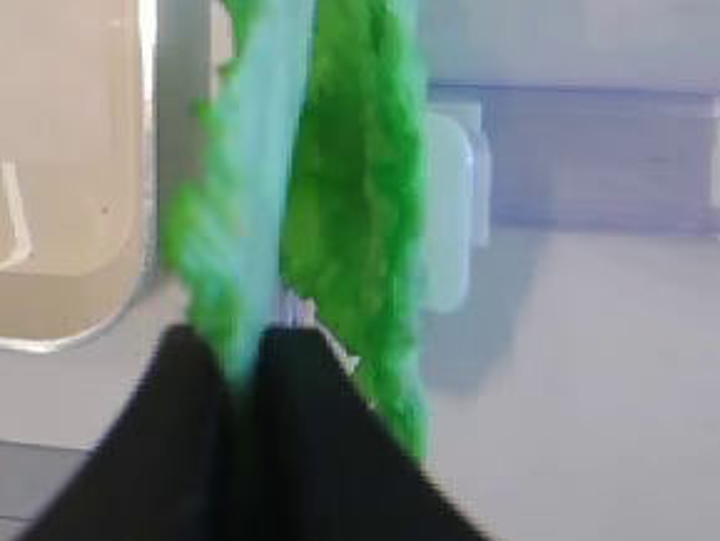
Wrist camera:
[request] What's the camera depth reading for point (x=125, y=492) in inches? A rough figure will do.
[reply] 3 in
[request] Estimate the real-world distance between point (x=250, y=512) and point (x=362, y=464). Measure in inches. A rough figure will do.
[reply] 1 in
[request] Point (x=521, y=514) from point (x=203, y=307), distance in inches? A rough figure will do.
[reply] 8 in
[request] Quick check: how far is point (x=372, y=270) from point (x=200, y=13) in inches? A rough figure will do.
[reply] 5 in
